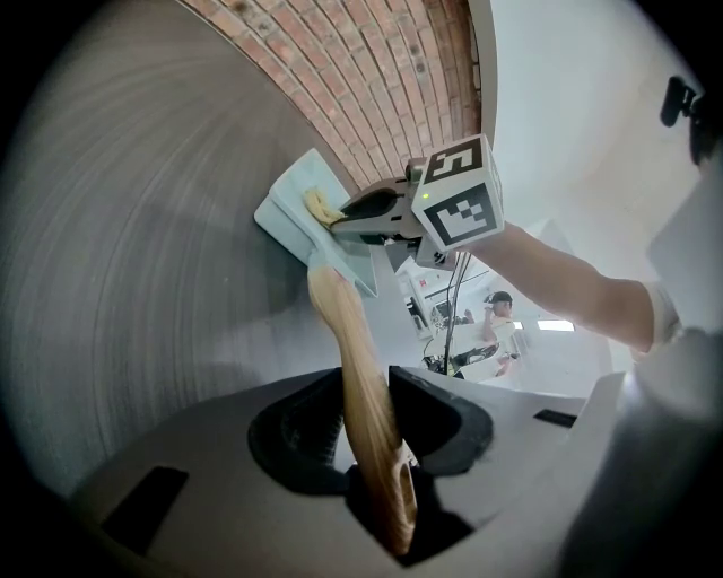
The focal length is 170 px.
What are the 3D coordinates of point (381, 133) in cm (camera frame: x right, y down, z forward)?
(6.7, -60.6, 54.5)

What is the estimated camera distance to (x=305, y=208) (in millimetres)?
198

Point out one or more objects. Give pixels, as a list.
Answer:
- pan (293,203)

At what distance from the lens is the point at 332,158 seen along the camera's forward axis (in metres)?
0.51

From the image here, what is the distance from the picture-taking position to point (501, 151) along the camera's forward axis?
1.814ft

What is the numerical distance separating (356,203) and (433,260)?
12.1 cm

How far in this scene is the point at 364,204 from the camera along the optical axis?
21.1cm

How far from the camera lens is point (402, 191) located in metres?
0.18

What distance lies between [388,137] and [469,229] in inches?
27.73

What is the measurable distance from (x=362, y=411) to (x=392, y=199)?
0.21 metres

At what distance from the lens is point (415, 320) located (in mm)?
1294

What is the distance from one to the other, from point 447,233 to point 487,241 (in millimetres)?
82

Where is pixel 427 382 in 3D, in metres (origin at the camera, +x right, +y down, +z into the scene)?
(0.030, 0.046, 0.072)

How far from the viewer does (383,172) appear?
2.381 ft

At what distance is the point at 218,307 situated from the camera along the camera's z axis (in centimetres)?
7.4

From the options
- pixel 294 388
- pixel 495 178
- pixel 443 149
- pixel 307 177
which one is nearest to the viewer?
pixel 294 388

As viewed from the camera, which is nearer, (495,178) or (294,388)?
(294,388)

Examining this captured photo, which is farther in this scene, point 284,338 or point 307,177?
point 307,177
